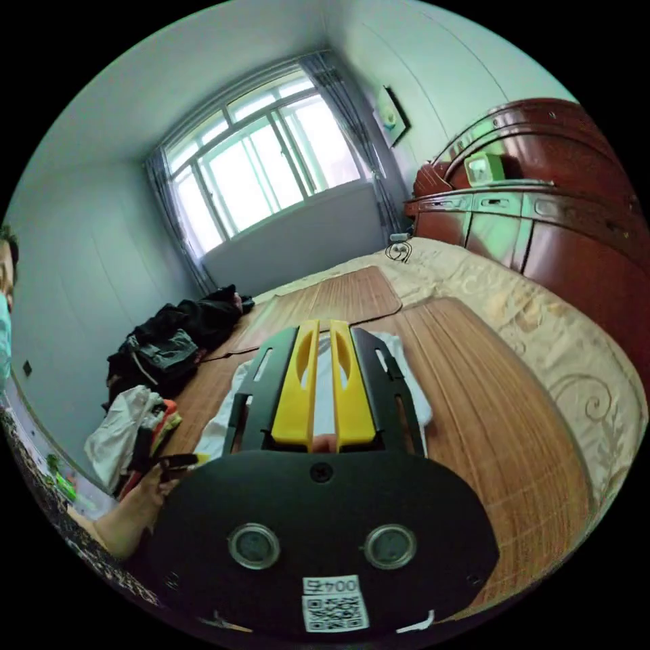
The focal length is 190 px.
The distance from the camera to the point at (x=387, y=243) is 7 feet.
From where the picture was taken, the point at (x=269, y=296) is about 5 feet away.
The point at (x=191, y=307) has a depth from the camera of 4 feet.
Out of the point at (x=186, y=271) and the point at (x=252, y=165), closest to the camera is the point at (x=252, y=165).
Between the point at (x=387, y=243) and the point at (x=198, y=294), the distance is 10 feet.
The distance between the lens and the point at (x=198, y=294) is 9 feet.
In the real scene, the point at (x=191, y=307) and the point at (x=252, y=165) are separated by 8 feet, point to point.
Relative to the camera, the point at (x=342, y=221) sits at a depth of 7 feet.
